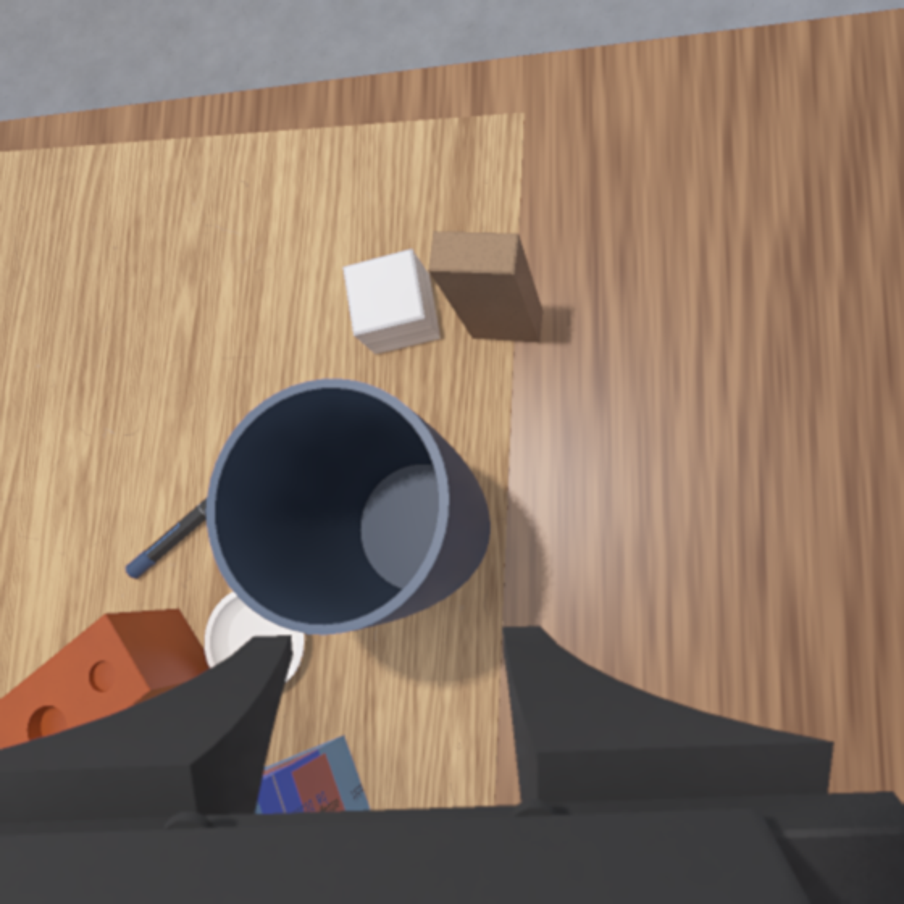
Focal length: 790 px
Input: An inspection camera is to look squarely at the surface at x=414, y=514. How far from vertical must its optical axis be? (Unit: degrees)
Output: 0°
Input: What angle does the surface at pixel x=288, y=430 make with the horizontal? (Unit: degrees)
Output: 89°
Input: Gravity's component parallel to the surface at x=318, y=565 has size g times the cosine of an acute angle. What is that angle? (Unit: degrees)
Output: 4°
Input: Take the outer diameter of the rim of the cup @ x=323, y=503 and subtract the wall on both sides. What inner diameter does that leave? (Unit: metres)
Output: 0.076 meters
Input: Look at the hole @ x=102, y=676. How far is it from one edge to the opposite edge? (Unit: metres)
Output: 0.013 meters
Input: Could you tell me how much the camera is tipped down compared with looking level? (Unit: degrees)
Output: 75°
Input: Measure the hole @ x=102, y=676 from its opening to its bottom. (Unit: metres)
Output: 0.004 meters
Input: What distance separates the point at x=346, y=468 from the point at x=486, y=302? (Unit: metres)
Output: 0.095 meters
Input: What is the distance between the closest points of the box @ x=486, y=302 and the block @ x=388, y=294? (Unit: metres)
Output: 0.016 meters
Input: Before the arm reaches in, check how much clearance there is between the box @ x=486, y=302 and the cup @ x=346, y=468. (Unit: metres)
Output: 0.054 meters
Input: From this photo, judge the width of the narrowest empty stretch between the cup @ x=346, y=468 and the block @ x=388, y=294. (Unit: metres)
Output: 0.052 meters
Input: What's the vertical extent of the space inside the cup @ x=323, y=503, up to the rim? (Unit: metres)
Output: 0.126 meters
